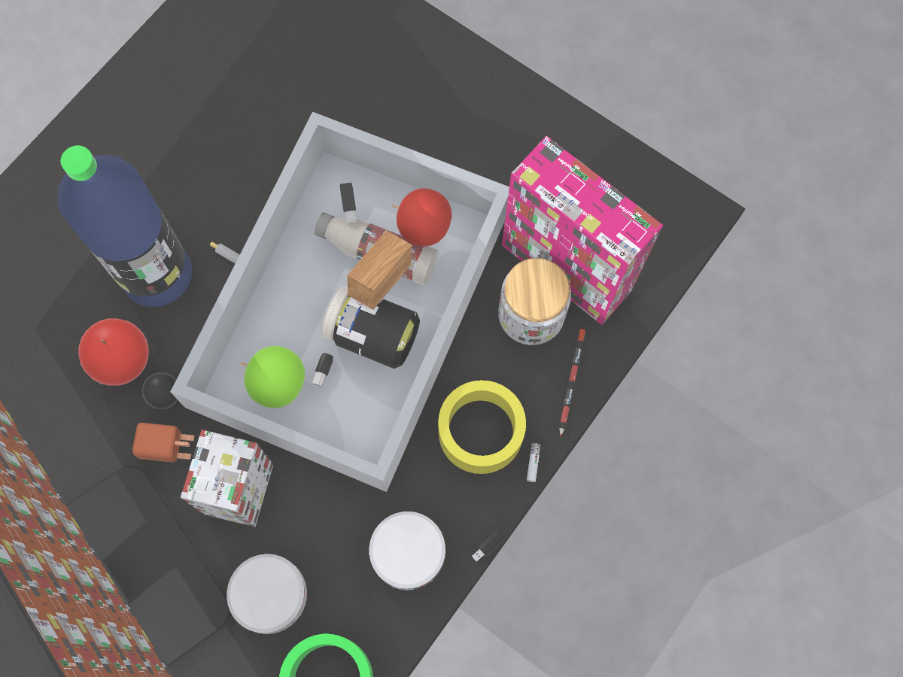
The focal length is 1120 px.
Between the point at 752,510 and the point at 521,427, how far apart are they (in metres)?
0.79

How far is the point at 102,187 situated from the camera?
110.2cm

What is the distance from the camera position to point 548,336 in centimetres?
132.0

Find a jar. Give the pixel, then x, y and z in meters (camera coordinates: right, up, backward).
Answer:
[371, 329], at (-0.092, 0.011, -1.274)

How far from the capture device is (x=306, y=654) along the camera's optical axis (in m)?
1.23

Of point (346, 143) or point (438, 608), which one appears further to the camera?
point (346, 143)

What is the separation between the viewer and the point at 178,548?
1.26 meters

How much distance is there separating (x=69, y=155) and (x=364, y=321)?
37.1cm

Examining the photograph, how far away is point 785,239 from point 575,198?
1.00m

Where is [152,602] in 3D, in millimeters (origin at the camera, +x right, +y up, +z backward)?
(-334, -294, -1244)

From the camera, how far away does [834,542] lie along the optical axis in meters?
1.89

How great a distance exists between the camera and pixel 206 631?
1235 millimetres

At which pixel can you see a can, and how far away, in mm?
(266, 593), 1223 mm

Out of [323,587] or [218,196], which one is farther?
[218,196]

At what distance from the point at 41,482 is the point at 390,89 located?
0.65 meters

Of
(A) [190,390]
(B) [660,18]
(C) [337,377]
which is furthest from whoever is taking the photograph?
(B) [660,18]

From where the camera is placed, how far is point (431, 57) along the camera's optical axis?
146.1cm

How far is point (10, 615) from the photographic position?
1248mm

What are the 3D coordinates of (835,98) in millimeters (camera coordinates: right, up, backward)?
(735, 459, -2136)
